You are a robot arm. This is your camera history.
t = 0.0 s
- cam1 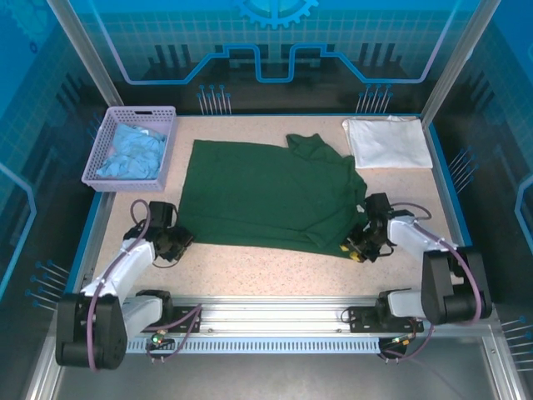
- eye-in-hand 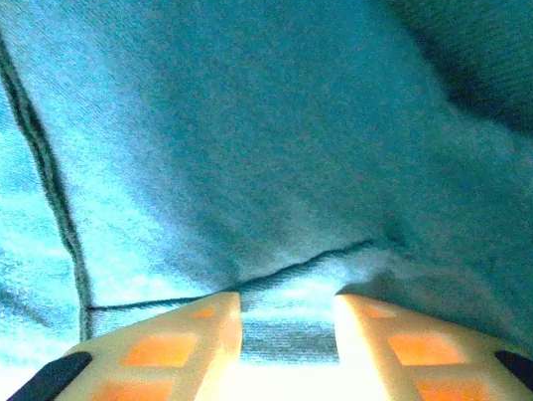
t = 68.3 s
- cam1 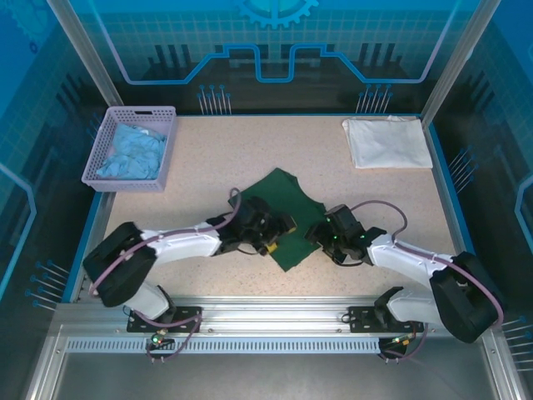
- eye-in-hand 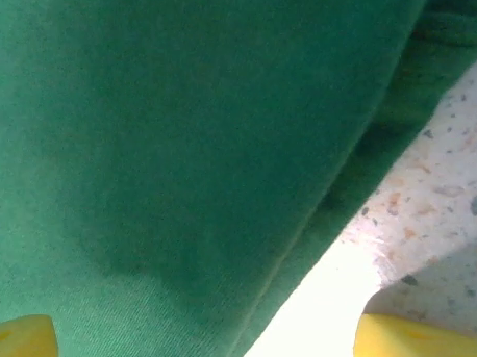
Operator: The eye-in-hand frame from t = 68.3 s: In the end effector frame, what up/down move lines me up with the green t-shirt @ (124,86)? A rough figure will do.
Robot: According to the wrist camera, the green t-shirt @ (124,86) sits relative to the claw's center line at 2 inches up.
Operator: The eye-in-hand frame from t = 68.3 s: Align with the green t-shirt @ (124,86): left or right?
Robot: To line up with the green t-shirt @ (124,86), the gripper must shift left.
